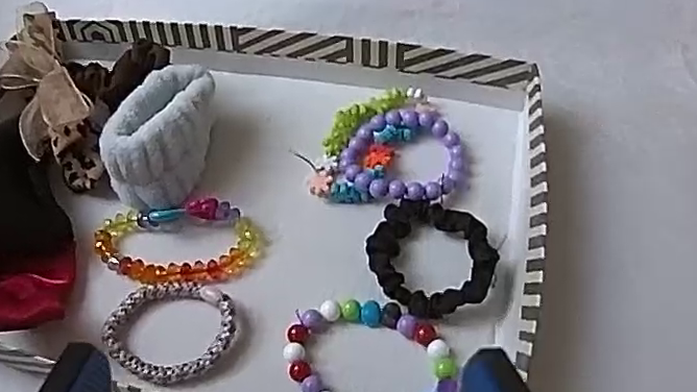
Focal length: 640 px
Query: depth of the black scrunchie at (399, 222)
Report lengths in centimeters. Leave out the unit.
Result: 30.7
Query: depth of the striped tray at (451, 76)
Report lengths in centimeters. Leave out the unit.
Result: 35.8
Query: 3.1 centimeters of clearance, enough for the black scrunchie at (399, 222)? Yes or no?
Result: no
